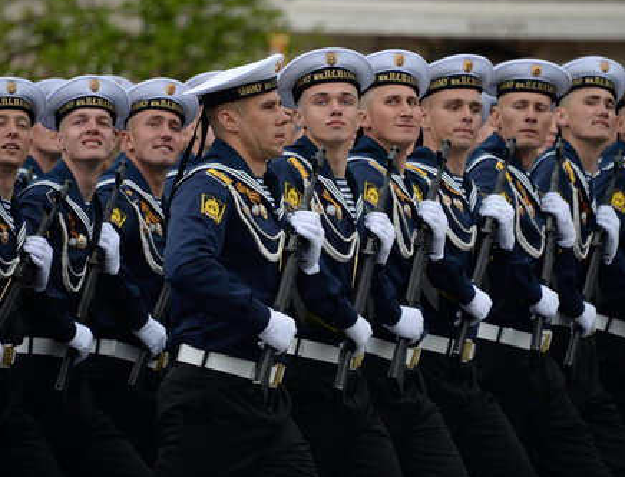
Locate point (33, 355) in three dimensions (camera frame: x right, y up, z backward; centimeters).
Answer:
(-115, -49, -1616)

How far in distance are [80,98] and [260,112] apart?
12.8 ft

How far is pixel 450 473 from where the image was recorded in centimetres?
1453

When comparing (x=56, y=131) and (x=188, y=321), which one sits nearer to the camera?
(x=188, y=321)

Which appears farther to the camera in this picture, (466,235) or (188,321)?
(466,235)

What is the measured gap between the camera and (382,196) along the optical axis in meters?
15.2

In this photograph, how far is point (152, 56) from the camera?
39714mm

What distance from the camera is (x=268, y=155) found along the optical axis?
1384 cm

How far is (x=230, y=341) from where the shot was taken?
42.9ft

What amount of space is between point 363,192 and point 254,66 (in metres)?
1.56

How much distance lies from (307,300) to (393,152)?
1685mm

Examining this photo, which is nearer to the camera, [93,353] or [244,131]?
[244,131]

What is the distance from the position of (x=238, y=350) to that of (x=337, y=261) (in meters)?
1.40

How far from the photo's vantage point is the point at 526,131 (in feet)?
58.3

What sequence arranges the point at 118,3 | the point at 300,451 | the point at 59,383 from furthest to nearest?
the point at 118,3, the point at 59,383, the point at 300,451

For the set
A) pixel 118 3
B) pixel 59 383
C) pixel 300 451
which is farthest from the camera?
pixel 118 3

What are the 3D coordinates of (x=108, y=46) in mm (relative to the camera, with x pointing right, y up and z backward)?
(-2081, 1957, -39866)

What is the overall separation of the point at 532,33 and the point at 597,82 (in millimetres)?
31431

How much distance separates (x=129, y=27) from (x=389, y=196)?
3459cm

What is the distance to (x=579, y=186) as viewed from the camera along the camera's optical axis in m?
17.7

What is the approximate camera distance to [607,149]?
62.4ft

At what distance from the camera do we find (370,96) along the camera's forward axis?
53.5 ft

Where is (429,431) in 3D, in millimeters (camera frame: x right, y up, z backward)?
(443, -733, -14830)
